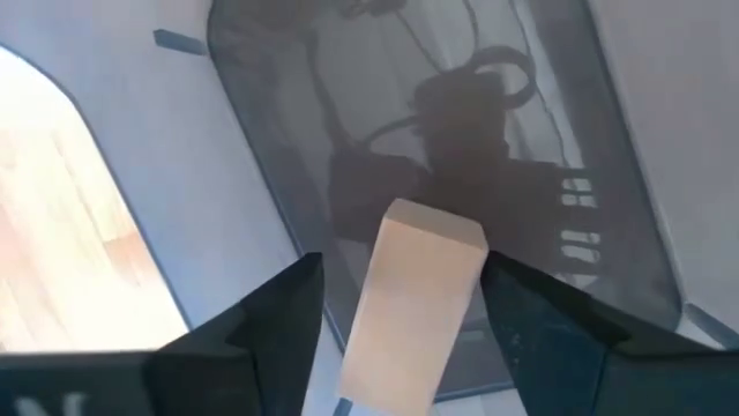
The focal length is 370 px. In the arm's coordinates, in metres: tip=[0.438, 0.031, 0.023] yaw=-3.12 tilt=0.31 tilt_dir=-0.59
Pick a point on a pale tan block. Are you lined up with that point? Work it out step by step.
Pale tan block: pixel (430, 254)
Going straight down, the gripper lands at: (402, 271)
Gap right in the image ~ 0.008 m
Gap up in the image ~ 0.009 m
Image right, in the arm's axes = (cos(yaw), sin(yaw)) = (cos(-3.12), sin(-3.12)) = (-1.000, -0.022)
Image up, in the arm's axes = (-sin(yaw), cos(yaw)) = (0.022, -1.000)
Move = gap right * image right + gap up * image up = 0.008 * (-1.000, -0.022) + 0.009 * (0.022, -1.000) = (-0.008, -0.009) m
Target = tip + move = (0.438, 0.031) + (-0.008, -0.009) = (0.430, 0.022) m
Distance to move = sqrt((-0.008)**2 + (-0.009)**2) = 0.012 m
Lined up (within 0.02 m)? 0.012 < 0.02, so yes
